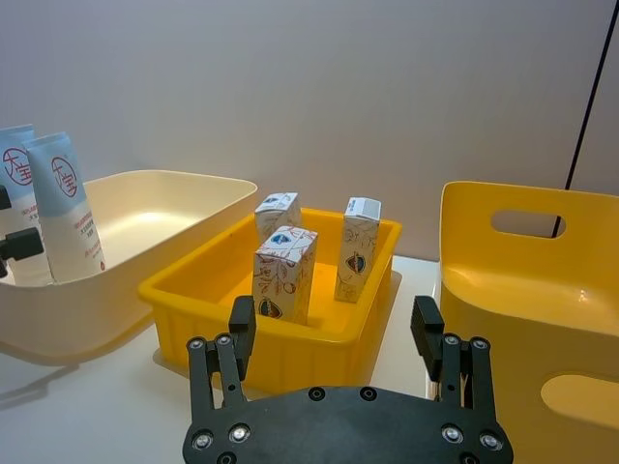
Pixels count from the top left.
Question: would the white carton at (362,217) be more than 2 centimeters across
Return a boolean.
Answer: True

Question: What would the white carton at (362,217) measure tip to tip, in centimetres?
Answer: About 11.1 centimeters.

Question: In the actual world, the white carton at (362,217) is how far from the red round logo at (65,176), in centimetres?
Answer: About 28.5 centimeters.

